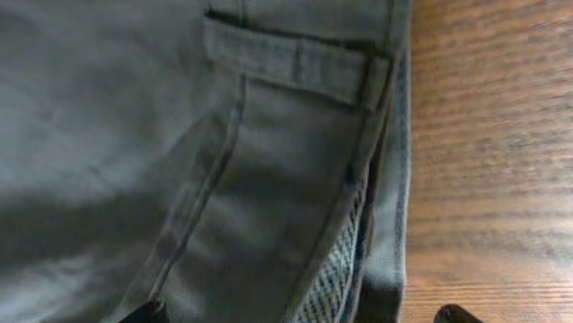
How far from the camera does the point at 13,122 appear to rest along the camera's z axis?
16.7 centimetres

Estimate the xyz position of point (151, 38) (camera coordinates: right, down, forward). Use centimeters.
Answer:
(-3.9, -3.6, 13.3)

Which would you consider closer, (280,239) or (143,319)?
(143,319)

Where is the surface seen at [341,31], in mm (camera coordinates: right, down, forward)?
(14, -33, 113)

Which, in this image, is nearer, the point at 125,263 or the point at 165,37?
the point at 165,37

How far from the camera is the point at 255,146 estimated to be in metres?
0.129

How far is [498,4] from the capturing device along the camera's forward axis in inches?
3.98

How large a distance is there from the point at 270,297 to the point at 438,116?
0.218 ft

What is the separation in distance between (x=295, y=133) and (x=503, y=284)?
2.93 inches

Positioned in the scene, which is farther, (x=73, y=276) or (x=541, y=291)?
(x=73, y=276)

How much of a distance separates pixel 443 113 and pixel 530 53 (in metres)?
0.024

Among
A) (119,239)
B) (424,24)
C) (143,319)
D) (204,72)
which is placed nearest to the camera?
(143,319)

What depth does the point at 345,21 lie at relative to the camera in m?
0.112

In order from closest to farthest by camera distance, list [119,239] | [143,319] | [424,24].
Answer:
[143,319] < [424,24] < [119,239]

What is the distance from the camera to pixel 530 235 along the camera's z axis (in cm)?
12.0

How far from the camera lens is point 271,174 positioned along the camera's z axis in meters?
0.128

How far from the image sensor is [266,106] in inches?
4.95

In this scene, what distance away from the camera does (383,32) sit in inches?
4.34

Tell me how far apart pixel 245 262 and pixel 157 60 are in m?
0.065

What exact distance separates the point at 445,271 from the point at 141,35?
11.4 centimetres

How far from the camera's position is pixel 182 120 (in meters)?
0.140

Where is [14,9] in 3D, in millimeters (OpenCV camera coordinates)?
(-86, -48, 145)
